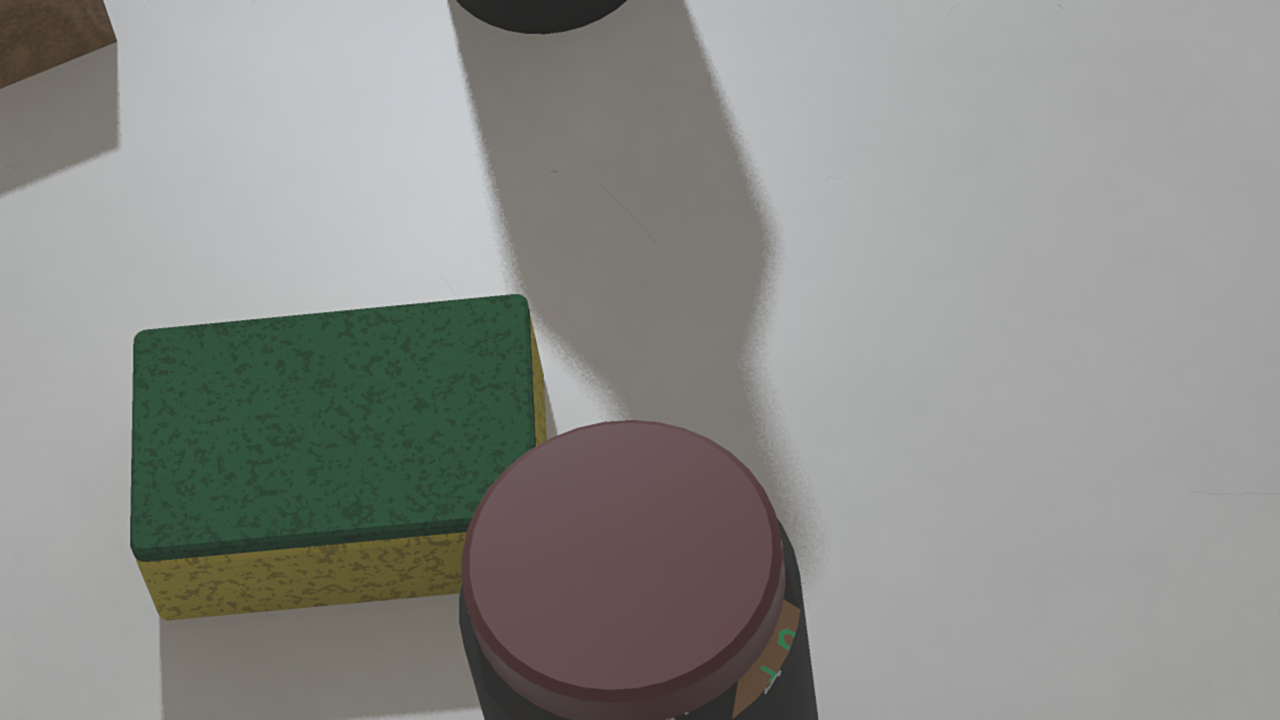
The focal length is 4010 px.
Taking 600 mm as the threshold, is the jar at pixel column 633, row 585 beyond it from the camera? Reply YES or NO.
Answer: YES
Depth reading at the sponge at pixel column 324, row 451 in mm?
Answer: It's about 974 mm away.
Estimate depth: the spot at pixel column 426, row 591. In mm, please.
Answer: 987 mm or so.
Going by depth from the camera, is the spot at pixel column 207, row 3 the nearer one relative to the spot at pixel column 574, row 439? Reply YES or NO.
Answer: NO
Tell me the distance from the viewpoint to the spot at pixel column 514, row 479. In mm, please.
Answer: Close to 862 mm.
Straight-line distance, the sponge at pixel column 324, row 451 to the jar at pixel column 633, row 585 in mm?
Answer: I get 150 mm.
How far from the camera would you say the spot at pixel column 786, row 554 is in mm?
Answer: Roughly 867 mm from the viewpoint.
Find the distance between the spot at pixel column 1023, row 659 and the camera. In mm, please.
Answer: Roughly 967 mm from the viewpoint.
